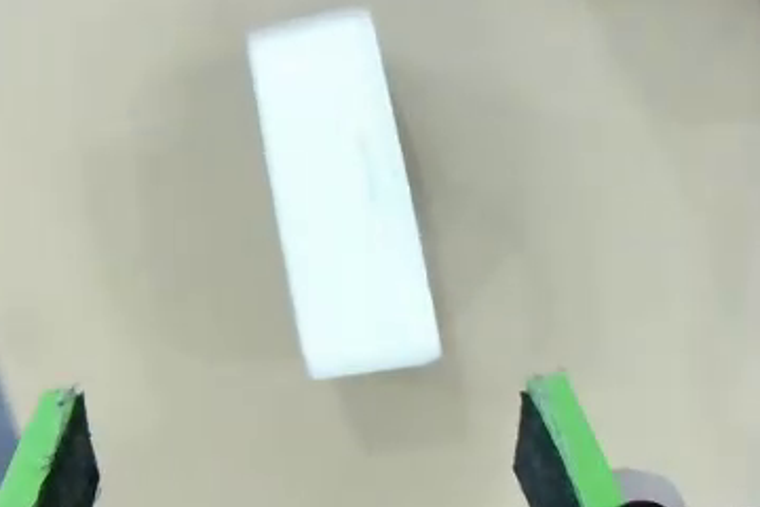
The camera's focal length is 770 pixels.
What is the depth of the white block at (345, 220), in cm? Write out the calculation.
True size ~ 13.0 cm
Edges: (307, 19), (375, 371)
Apparent size = sqrt((375 - 307)**2 + (371 - 19)**2) = 359 px
Distance from the camera = focal length * true size / apparent size = 770 * 13.0 / 359 = 27.9 cm
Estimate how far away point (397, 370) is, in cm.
32.7
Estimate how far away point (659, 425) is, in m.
0.310
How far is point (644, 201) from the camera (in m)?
0.323
